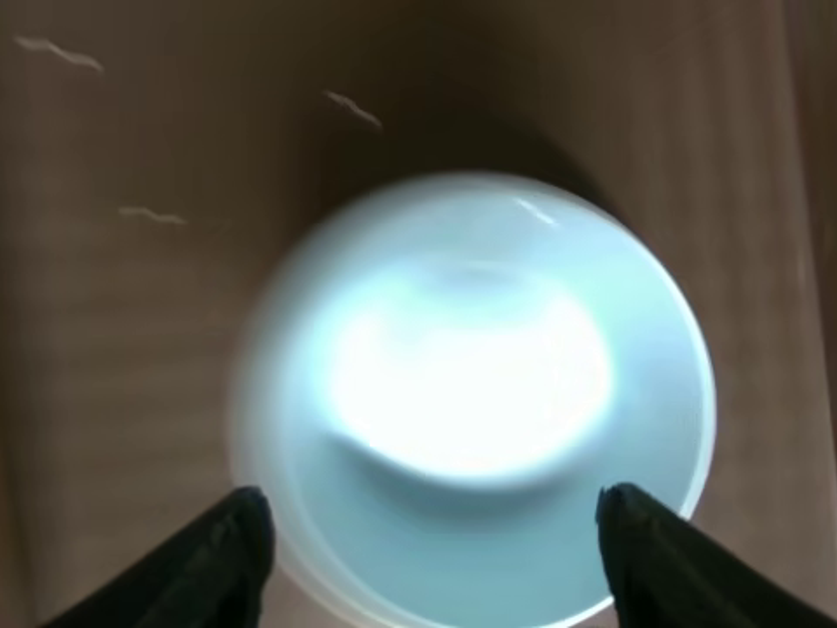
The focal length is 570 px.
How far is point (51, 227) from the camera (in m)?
0.196
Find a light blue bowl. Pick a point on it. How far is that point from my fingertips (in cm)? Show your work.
Where the fingertips would meet: at (424, 515), depth: about 9.5 cm
Light blue bowl: at (473, 381), depth: about 20.3 cm
Ahead = object depth - fingertip depth = 20.3 - 9.5 = 10.8 cm
Right of the fingertips: about 1.7 cm
Down from the fingertips: about -1.0 cm
Straight-line distance = sqrt(ahead^2 + right^2 + down^2) = sqrt(10.8^2 + 1.7^2 + (-1.0)^2) = 11.0 cm
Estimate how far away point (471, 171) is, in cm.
20.6
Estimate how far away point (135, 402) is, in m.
0.198
